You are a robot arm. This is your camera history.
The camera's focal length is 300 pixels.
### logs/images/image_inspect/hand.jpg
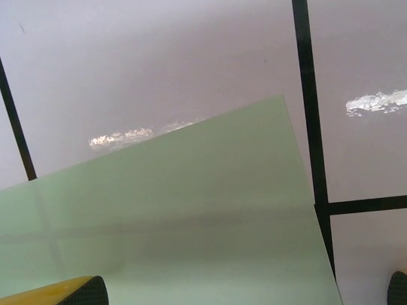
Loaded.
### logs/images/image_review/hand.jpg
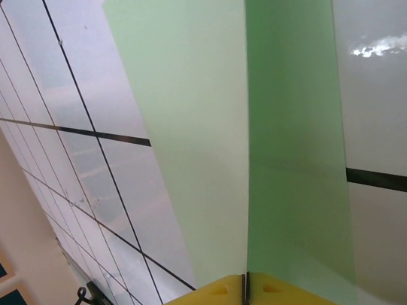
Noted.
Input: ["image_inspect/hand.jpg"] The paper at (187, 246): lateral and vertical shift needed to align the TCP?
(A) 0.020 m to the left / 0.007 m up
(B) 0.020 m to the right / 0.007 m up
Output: A
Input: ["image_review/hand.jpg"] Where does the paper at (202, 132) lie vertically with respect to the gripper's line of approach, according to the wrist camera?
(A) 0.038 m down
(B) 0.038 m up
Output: B
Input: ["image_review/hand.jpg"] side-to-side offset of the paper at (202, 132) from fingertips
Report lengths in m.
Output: 0.016 m to the left
